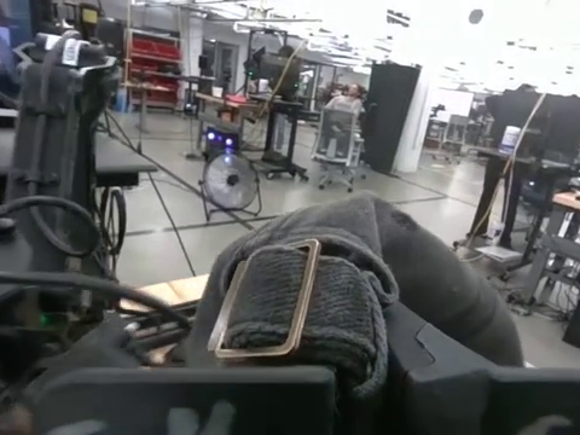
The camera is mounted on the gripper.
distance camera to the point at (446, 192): 5.04 m
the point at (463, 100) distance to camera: 4.81 m
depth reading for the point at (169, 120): 5.57 m
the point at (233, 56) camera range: 5.16 m
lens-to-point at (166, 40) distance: 5.21 m
